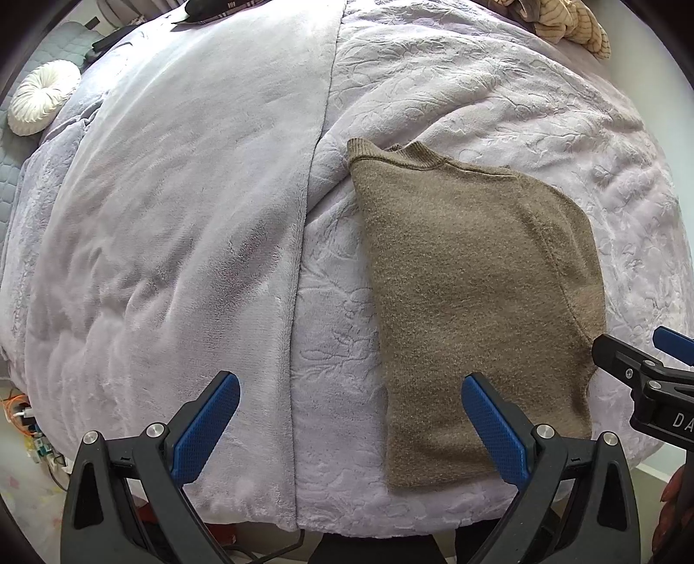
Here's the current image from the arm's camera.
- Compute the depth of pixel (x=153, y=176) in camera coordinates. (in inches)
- About 10.2 inches
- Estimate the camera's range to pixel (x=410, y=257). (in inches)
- About 7.2 inches
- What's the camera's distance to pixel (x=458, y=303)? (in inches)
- About 7.0 inches
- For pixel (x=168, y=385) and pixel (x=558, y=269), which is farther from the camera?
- Pixel (x=168, y=385)
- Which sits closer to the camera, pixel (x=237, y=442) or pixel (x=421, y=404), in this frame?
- Pixel (x=421, y=404)
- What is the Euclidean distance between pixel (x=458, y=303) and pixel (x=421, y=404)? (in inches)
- About 2.9 inches
